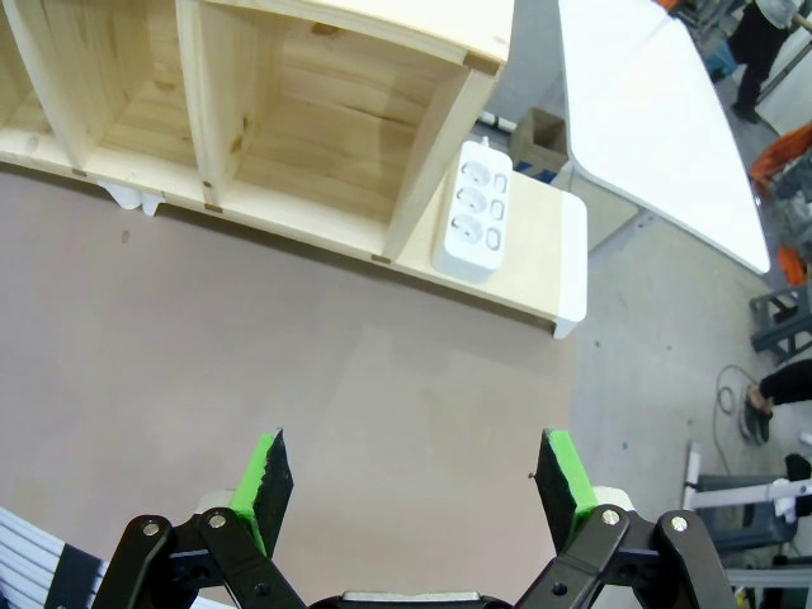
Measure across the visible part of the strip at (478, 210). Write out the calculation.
Real size ≈ 6.7 cm
Edges: (449, 203), (505, 217)
Size in the image = √((505 − 449)² + (217 − 203)²) = 58 px
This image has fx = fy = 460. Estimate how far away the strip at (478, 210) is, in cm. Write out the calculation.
Distance = focal length × real size ÷ size in the image = 460 × 6.7 ÷ 58 = 53.1 cm
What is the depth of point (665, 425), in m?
1.696
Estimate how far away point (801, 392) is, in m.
1.556
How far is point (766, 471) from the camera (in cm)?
179.2
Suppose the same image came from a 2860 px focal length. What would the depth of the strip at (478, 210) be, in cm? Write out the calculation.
Distance = focal length × real size ÷ size in the image = 2860 × 6.7 ÷ 58 = 330.4 cm
